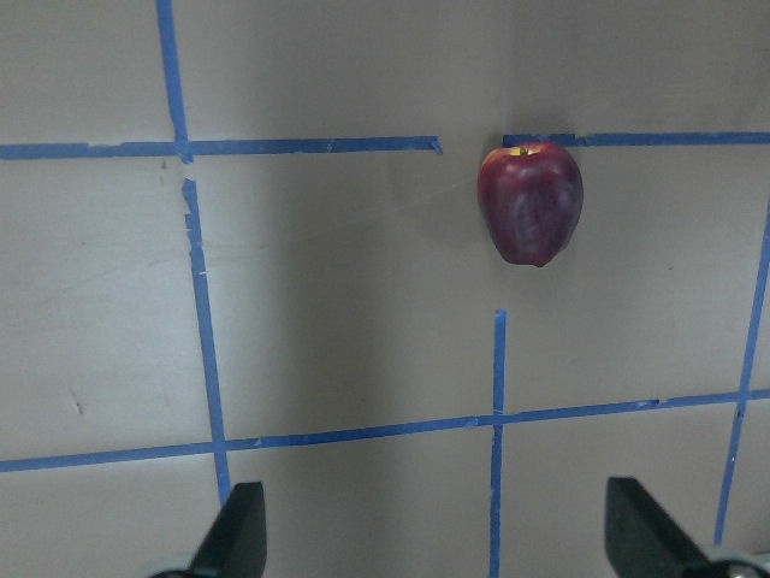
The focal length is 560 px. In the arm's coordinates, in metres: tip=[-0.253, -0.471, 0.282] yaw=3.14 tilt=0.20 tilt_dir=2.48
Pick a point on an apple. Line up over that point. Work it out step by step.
Apple: pixel (531, 183)
Where the gripper would land: (347, 279)
Gap right in the picture ≈ 0.122 m
Gap up in the picture ≈ 0.074 m
Picture right, in the arm's axes = (cos(yaw), sin(yaw)) = (cos(3.14), sin(3.14)) = (-1.000, 0.002)
Picture up, in the arm's axes = (-sin(yaw), cos(yaw)) = (-0.002, -1.000)
Move = gap right · picture right + gap up · picture up = 0.122 · (-1.000, 0.002) + 0.074 · (-0.002, -1.000) = (-0.122, -0.074) m
New position = tip + move = (-0.253, -0.471) + (-0.122, -0.074) = (-0.375, -0.545) m
Length of the move = √((-0.122)² + (-0.074)²) = 0.143 m
Lined up before the move (within 0.02 m)? 0.143 ≥ 0.02, so no
